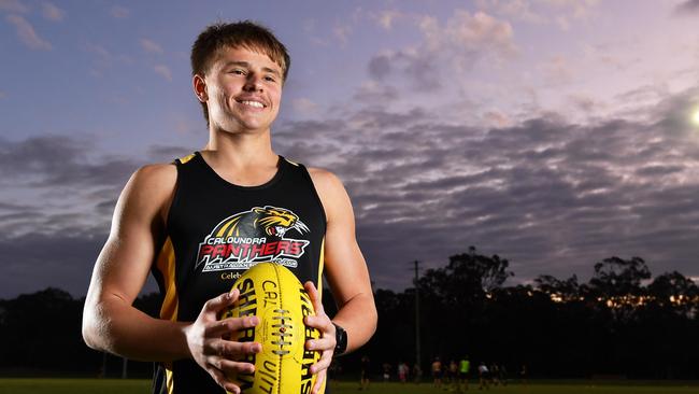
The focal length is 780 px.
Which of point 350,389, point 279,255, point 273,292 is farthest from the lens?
point 350,389

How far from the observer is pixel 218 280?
372 centimetres

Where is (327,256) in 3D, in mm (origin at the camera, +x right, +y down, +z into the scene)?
(-120, 324, 4215)

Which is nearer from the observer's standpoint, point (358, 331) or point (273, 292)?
point (273, 292)

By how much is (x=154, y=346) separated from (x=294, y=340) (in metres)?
0.70

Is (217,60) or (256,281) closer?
(256,281)

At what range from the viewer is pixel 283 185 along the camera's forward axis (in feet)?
13.3

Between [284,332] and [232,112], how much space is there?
134cm

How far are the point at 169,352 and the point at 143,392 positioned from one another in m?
34.3

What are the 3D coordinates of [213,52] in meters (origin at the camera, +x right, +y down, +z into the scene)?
(-0.73, -0.77, 4.14)

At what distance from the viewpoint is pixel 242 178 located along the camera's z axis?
13.3 ft

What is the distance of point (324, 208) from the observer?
416cm

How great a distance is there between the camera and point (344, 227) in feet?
14.0

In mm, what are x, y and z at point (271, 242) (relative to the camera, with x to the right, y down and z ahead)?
(-381, 223, 3797)

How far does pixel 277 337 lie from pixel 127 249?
3.56ft

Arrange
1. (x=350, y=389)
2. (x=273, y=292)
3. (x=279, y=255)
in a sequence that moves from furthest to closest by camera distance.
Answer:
(x=350, y=389) > (x=279, y=255) > (x=273, y=292)

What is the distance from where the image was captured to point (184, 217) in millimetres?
3809

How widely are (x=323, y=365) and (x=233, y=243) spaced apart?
80 cm

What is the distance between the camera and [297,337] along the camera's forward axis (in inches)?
126

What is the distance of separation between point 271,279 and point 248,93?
112cm

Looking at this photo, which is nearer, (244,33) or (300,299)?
(300,299)

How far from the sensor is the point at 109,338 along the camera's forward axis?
358 cm

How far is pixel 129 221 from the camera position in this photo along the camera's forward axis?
12.6ft
